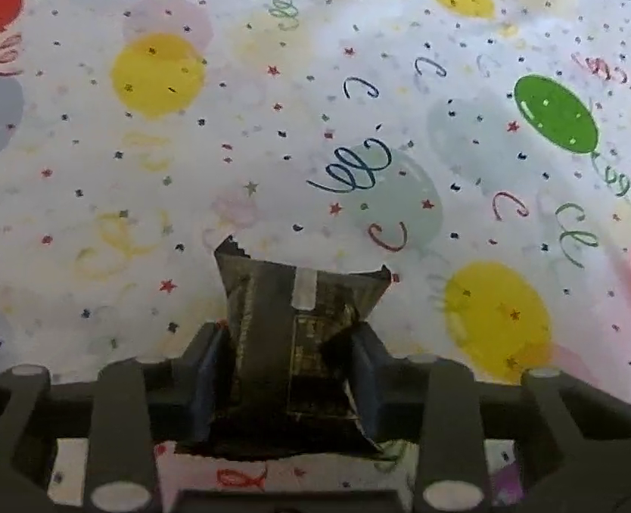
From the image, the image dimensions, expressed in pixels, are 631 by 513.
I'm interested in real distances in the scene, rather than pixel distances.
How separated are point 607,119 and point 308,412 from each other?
233mm

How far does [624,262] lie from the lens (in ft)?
0.73

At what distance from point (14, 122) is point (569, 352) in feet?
0.81

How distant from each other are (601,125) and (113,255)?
0.24 m

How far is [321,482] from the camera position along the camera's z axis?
167 millimetres

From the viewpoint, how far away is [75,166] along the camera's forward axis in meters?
0.21

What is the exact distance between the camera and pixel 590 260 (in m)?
0.22

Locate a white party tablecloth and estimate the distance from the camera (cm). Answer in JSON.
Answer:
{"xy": [226, 113], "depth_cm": 23.0}

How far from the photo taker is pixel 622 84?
0.918ft

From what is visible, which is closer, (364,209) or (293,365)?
(293,365)

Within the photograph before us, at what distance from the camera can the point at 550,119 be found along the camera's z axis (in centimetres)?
25.6

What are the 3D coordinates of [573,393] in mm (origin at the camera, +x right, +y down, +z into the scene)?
(44, 24, 88)

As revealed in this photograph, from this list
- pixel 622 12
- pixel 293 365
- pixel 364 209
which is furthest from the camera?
pixel 622 12

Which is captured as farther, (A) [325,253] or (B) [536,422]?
(A) [325,253]

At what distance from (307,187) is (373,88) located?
0.213 feet

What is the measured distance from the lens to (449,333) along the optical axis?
19.8 centimetres

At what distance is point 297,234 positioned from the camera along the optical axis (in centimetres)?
20.8

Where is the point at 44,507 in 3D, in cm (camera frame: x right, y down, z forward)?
(-3.2, 3.1, 5.7)
